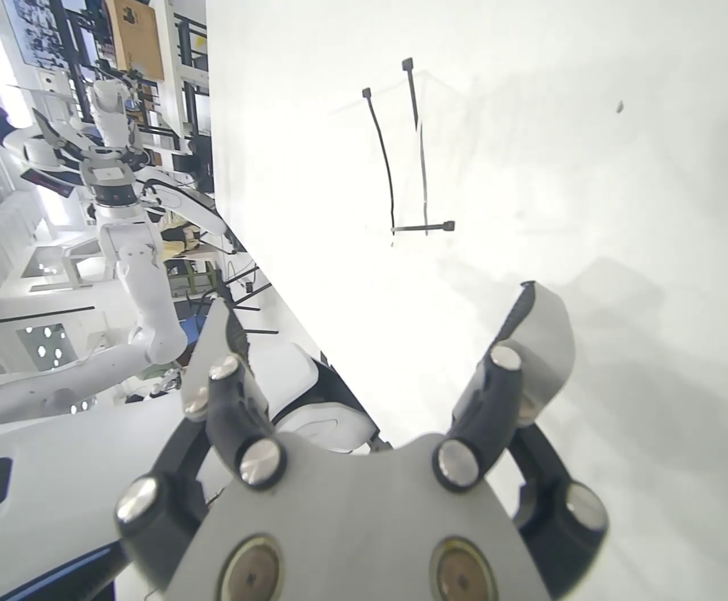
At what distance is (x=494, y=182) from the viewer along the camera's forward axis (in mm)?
140

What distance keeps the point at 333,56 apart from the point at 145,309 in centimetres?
68.9

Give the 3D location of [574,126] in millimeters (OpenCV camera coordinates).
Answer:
(85, -68, 110)

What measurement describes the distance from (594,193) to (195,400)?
0.17 m

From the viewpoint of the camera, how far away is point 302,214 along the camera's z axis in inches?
13.47

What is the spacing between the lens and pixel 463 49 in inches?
5.50

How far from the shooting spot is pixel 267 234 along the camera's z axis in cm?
46.0

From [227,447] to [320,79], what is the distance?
1.028 feet

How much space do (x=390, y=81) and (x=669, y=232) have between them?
0.19 m

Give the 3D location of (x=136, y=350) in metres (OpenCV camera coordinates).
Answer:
(-0.611, 0.170, 0.636)

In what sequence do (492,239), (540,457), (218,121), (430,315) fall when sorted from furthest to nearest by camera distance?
(218,121)
(430,315)
(492,239)
(540,457)

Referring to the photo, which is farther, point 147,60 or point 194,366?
point 147,60

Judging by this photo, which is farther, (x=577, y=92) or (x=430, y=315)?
(x=430, y=315)

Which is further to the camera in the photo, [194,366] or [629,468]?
[629,468]

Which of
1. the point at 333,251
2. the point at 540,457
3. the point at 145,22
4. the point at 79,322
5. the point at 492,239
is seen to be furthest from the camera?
the point at 79,322

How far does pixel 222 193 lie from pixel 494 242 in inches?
28.68

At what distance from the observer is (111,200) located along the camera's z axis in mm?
507

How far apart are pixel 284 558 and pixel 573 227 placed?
149mm

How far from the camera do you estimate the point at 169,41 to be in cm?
119.6

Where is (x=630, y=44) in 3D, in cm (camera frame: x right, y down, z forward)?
(9.5, -9.0, 9.5)

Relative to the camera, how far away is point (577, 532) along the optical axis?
0.190ft

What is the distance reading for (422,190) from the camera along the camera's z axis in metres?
0.18

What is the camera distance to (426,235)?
0.18 meters
